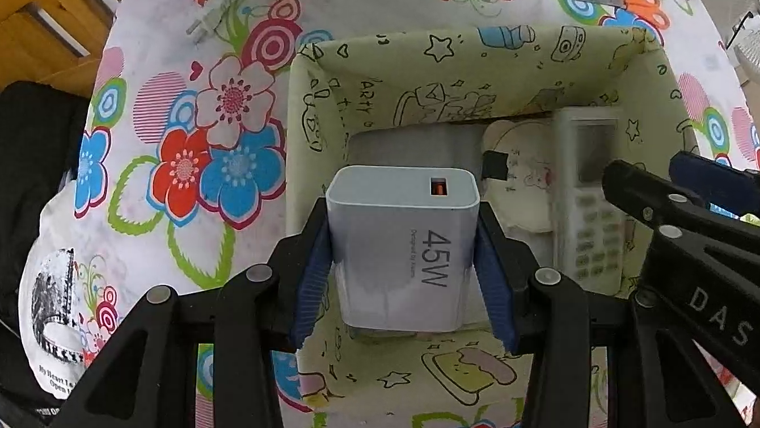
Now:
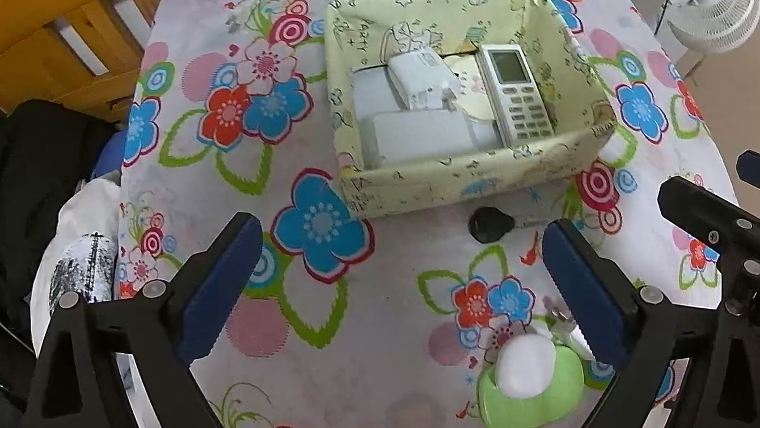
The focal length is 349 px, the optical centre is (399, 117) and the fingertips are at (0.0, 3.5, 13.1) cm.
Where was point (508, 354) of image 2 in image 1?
out of view
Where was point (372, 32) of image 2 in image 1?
[380, 92]
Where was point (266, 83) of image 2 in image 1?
[231, 130]
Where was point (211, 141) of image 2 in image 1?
[162, 207]
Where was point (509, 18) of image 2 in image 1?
[602, 79]
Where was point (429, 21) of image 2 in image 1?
[478, 82]
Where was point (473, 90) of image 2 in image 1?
[527, 183]
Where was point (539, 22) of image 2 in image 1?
[644, 94]
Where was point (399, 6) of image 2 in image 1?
[429, 60]
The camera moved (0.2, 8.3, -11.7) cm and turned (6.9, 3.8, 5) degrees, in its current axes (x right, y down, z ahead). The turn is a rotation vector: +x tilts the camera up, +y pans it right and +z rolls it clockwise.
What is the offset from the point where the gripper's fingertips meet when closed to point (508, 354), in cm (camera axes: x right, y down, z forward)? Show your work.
In image 1: out of view, so can't triangulate
Depth by eye ≈ 20.3 cm
Right of the camera ≈ 7.9 cm
Down from the camera ≈ 17.2 cm
From the fingertips = (right, down, depth) - fingertips = (7.9, 17.2, 20.3) - (0.0, 3.5, 13.1) = (7.9, 13.7, 7.2) cm
Between the fingers? no
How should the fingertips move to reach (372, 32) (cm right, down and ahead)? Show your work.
In image 1: (380, 92)
Lens distortion: small
Corrected for the turn = (380, 92) rotated by (-6.9, -3.8, -5) degrees = (356, 137)
Shift in y = 137 - 32 = 105 px
Pixels from centre = 137 - 117 = 20 px
Depth = (focal length × move down - pixels from centre × move ahead) / shift = (349 × 8.3 - 20 × (-11.7)) / 105 = (2896.7 - (-234)) / 105 = 3130.7 / 105 = 29.8 cm
Right of the camera ≈ -2.4 cm
Down from the camera ≈ -7.5 cm
From the fingertips = (right, down, depth) - fingertips = (-2.4, -7.5, 29.8) - (0.0, 3.5, 13.1) = (-2.4, -11.0, 16.7) cm
Between the fingers? no
